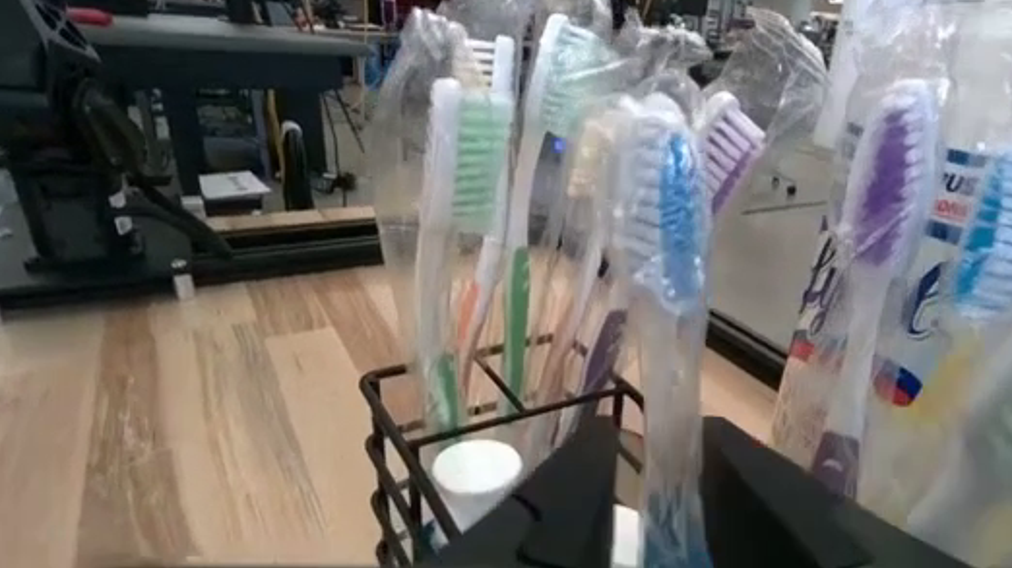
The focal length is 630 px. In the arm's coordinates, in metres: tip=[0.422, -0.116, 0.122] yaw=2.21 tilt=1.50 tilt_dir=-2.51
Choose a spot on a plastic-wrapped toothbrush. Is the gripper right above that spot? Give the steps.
Plastic-wrapped toothbrush: at (664, 212)
Where the gripper would land: (657, 440)
Offset right in the image ~ -0.002 m
Offset up in the image ~ 0.002 m
Image right, in the arm's axes = (cos(yaw), sin(yaw)) = (cos(2.21), sin(2.21)) = (-0.597, 0.803)
Image up, in the arm's axes = (-sin(yaw), cos(yaw)) = (-0.803, -0.597)
Move = offset right * image right + offset up * image up = -0.002 * (-0.597, 0.803) + 0.002 * (-0.803, -0.597) = (0.000, -0.003) m
Goal = tip + move = (0.422, -0.116) + (0.000, -0.003) = (0.422, -0.119) m
Distance to move = sqrt(0.000**2 + (-0.003)**2) = 0.003 m
Lined up (within 0.02 m)? 0.003 < 0.02, so yes
